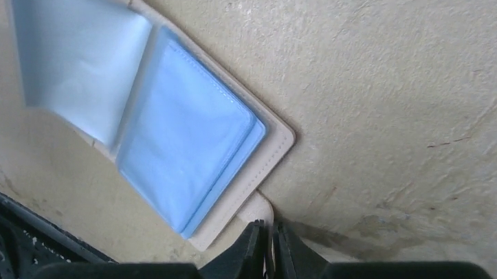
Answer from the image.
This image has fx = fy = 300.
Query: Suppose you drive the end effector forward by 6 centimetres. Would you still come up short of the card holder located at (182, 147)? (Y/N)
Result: N.
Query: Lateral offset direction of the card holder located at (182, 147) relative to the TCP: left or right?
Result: left
